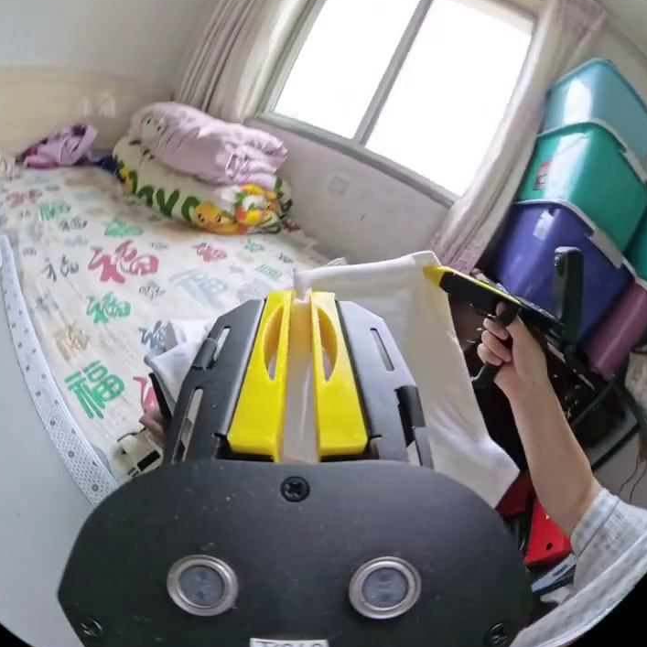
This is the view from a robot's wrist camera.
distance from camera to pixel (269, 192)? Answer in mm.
1129 millimeters
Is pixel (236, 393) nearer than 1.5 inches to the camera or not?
no
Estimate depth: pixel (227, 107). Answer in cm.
115.8 centimeters
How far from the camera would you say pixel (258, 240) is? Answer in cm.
113.3 centimeters
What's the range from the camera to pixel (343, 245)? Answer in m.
1.404 meters
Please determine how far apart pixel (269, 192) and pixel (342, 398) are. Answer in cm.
127.0 centimeters
